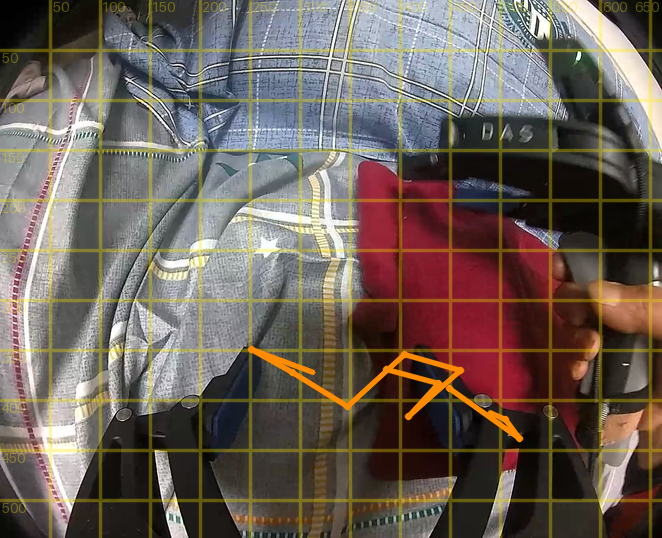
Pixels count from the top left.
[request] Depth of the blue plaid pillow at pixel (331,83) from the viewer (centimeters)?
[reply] 20.8
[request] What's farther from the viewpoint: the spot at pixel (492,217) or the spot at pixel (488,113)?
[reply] spot at pixel (488,113)
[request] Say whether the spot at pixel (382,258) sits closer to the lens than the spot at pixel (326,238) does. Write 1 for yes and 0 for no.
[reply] 1
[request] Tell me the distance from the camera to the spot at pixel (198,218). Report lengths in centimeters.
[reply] 15.8
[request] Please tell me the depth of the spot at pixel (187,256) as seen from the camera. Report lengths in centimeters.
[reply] 15.2
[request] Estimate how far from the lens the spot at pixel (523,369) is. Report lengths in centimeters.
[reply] 10.3
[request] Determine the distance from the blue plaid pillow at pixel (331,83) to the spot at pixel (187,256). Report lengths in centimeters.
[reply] 21.8
